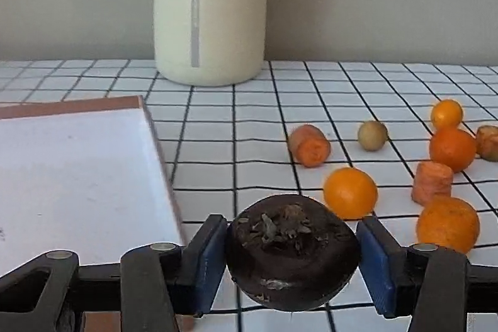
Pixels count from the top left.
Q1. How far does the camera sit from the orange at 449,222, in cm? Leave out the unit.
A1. 26.3

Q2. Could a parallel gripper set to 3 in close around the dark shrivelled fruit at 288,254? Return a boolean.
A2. True

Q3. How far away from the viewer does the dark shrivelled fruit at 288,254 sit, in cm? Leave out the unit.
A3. 12.7

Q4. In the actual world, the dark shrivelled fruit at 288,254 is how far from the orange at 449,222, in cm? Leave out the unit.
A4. 16.6

